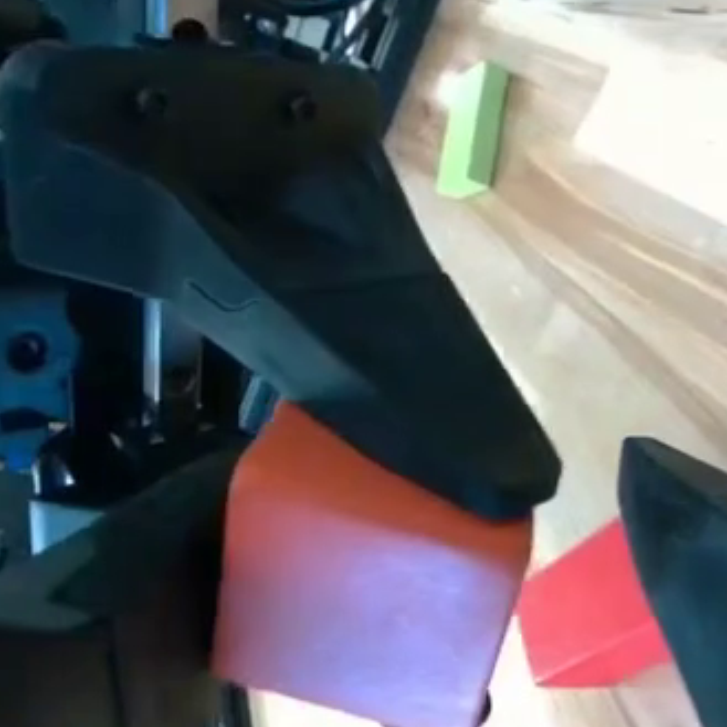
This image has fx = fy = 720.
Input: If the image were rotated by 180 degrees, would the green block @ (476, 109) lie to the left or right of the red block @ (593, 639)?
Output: right
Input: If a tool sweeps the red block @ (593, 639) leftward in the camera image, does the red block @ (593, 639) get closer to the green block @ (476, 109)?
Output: yes
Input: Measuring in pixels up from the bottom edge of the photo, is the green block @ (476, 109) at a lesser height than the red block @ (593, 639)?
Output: no
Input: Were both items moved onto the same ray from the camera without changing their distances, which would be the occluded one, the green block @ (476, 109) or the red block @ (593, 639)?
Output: the green block
